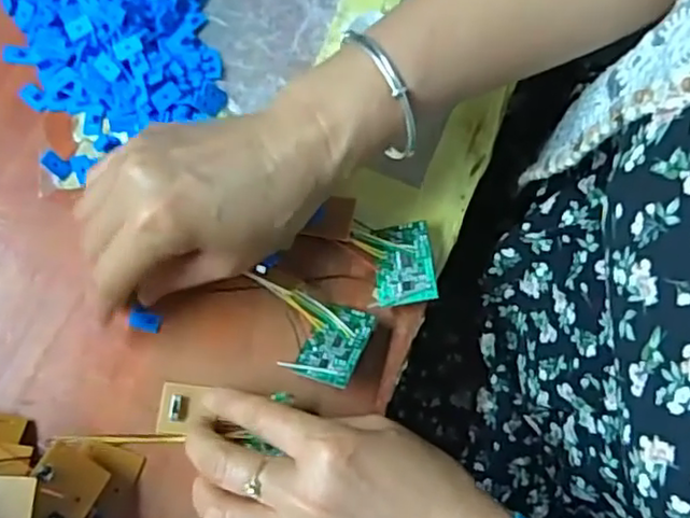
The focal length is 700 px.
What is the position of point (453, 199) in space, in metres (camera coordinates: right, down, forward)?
(0.059, -0.032, 0.389)

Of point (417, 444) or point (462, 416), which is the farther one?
point (462, 416)

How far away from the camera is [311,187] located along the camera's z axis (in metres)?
0.306

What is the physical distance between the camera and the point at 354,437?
29.2 centimetres

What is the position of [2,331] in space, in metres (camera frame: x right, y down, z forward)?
(-0.179, 0.038, 0.355)

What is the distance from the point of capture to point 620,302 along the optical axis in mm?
263

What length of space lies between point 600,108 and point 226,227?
20.8cm

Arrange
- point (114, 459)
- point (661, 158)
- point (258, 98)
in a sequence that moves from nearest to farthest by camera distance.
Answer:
1. point (661, 158)
2. point (114, 459)
3. point (258, 98)

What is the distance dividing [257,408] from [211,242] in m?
0.081

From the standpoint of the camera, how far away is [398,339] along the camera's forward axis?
369 millimetres

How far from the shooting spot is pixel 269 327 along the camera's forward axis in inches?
14.30

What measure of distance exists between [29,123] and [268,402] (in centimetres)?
21.1

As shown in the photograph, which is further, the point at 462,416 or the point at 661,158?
the point at 462,416

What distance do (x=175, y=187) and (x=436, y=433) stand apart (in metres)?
0.245

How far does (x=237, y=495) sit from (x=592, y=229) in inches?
8.57

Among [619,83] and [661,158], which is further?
[619,83]

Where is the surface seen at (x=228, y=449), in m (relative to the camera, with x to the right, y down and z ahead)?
(-0.051, 0.084, 0.300)

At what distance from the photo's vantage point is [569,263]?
1.229ft

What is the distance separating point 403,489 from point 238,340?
119 mm

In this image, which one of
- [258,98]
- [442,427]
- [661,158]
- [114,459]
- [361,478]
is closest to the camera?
[661,158]

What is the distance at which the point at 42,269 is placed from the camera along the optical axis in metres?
0.366

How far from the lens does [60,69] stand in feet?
1.262

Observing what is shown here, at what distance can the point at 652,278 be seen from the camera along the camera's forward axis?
0.245m
